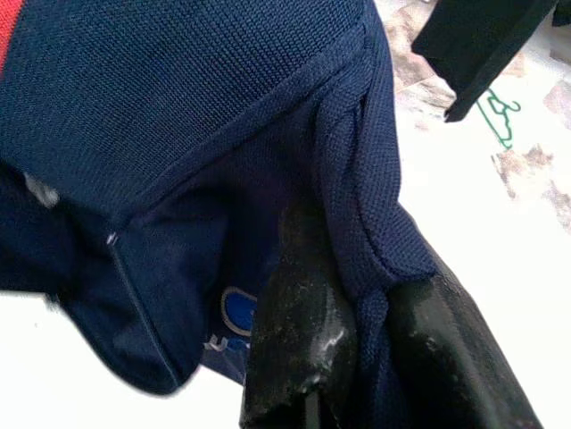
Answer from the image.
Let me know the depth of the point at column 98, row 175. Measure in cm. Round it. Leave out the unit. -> 10
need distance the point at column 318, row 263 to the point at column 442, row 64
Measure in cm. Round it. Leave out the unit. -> 98
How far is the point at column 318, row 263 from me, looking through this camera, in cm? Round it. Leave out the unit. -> 6
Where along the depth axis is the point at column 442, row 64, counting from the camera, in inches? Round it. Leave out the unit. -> 35
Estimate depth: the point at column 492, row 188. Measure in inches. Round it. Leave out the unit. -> 38
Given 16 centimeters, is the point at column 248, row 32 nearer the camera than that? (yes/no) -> yes
